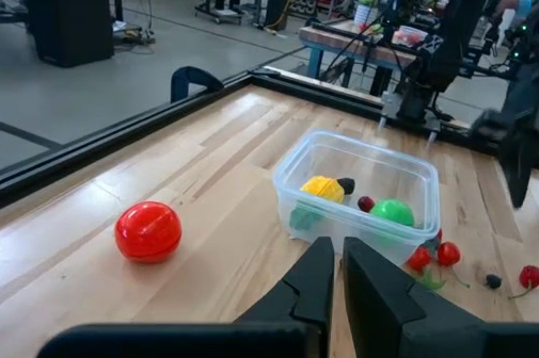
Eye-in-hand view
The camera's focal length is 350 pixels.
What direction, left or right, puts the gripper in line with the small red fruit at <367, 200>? It's right for the small red fruit at <367, 200>.
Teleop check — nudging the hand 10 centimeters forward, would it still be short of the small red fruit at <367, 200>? yes
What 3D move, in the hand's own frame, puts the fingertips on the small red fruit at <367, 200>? Go 5.5 centimeters to the right, 9.4 centimeters down and 29.4 centimeters forward.
